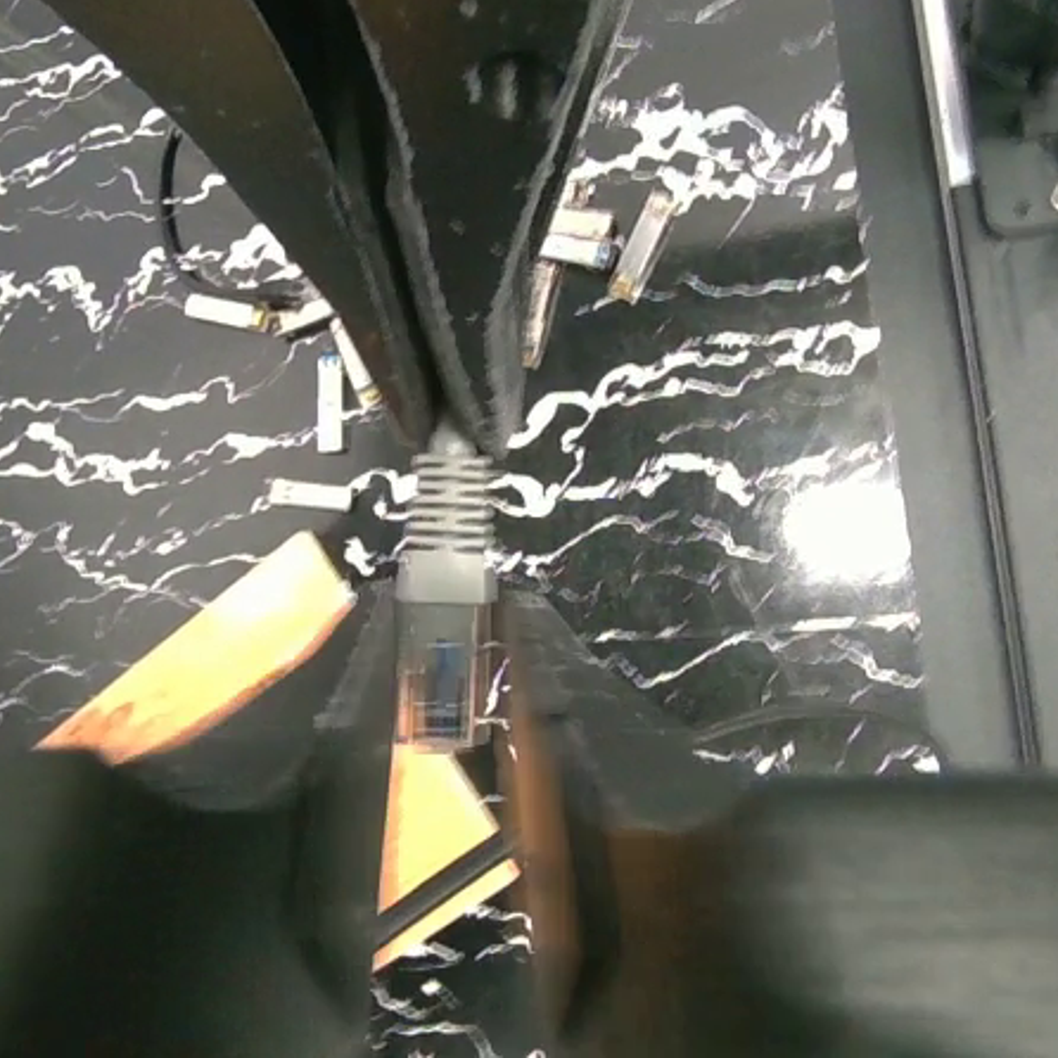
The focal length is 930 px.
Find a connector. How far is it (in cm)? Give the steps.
Pixel: (447, 584)
Edges: (445, 423), (445, 750)
Span in the image = 750 - 423 = 327 px
Real span ≈ 4.9 cm
Depth = focal length · real span / span in the image = 930 · 4.9 / 327 = 13.9 cm
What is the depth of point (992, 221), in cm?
43.7
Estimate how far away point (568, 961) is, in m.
0.082
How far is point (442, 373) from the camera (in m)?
0.126
